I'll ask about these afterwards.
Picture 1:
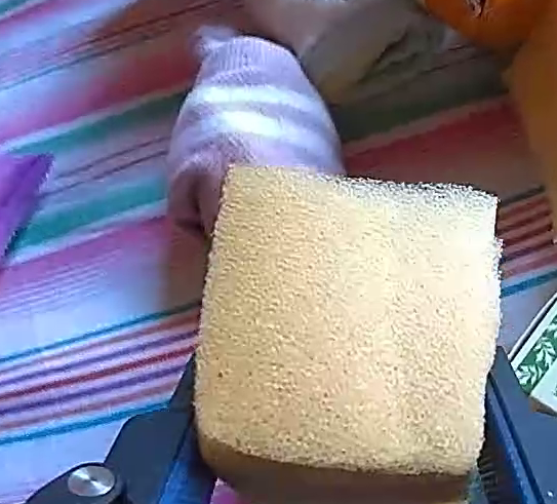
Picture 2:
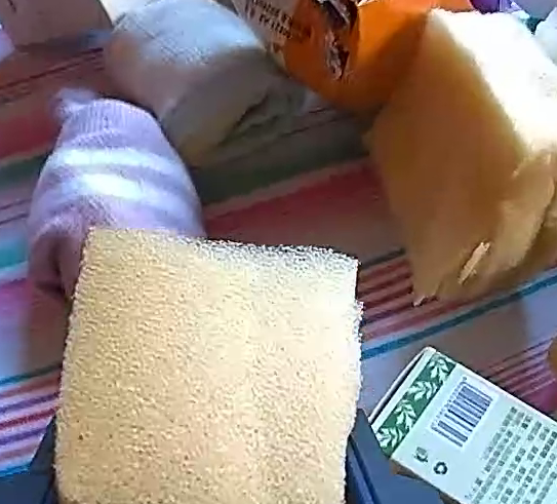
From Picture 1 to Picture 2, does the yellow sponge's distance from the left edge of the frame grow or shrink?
Shrink.
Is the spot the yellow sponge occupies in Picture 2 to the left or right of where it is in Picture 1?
Left.
